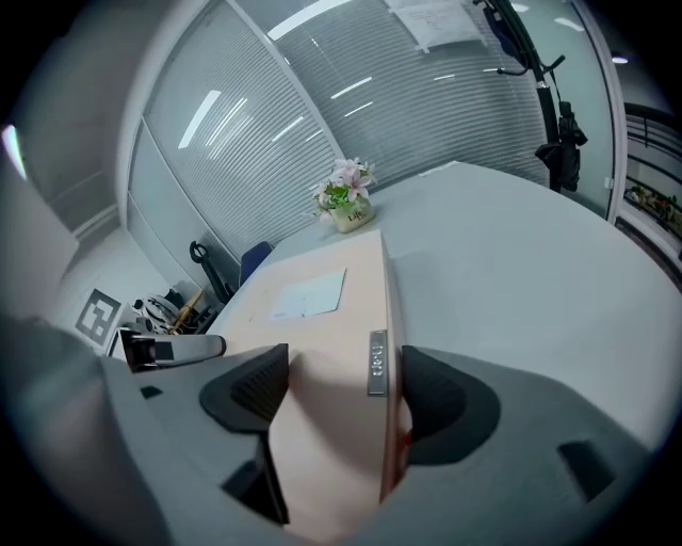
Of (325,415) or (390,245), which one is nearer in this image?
(325,415)

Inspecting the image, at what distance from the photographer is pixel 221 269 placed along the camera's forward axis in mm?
1268

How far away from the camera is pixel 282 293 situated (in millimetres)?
143

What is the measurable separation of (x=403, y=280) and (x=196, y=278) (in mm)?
2245

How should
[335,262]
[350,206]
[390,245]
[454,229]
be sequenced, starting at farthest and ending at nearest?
[350,206]
[390,245]
[454,229]
[335,262]

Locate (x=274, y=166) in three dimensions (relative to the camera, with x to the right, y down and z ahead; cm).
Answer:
(-34.6, -50.6, 68.8)

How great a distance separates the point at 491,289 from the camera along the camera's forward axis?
131mm

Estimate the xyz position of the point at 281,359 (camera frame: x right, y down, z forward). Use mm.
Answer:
(-36, 54, 83)

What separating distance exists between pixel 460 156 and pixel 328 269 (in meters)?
0.80

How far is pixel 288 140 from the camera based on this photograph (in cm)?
60.0

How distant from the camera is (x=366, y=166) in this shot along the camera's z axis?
0.34 m

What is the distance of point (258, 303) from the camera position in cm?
14.9

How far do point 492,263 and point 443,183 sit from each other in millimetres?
358

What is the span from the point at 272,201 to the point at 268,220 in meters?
0.13

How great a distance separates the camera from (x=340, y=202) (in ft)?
1.20

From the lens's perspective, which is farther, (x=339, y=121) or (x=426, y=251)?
(x=339, y=121)

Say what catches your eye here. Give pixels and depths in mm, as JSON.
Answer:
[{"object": "folder", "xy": [321, 310], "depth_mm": 114}]

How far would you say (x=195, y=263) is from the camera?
132.3 cm
